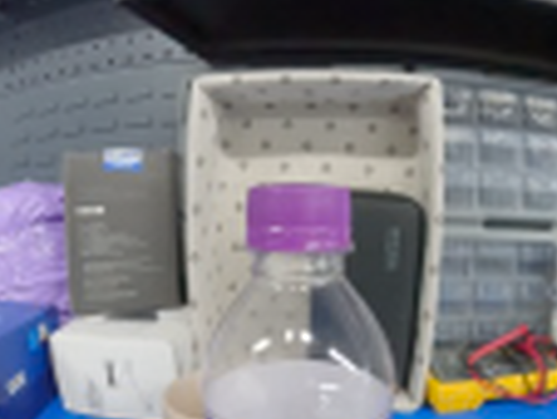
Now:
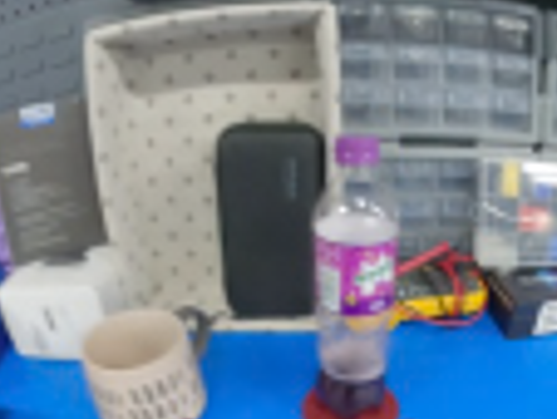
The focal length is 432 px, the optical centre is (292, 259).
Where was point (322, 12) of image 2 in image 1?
[429, 85]
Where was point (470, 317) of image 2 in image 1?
[549, 396]
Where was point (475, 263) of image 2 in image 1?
[553, 344]
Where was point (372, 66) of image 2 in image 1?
[459, 149]
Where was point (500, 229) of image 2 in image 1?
out of view
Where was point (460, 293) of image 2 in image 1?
[543, 369]
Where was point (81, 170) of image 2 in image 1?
[161, 225]
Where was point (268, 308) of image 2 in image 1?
hidden
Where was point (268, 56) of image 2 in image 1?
[366, 130]
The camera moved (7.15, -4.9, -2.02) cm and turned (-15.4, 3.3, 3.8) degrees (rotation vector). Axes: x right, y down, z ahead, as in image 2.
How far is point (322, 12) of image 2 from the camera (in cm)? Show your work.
In image 1: (429, 85)
Lens distortion: too large to triangulate
Depth ≈ 35.8 cm
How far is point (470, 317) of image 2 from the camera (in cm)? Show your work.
In image 1: (549, 396)
Lens distortion: too large to triangulate
Depth ≈ 49.3 cm
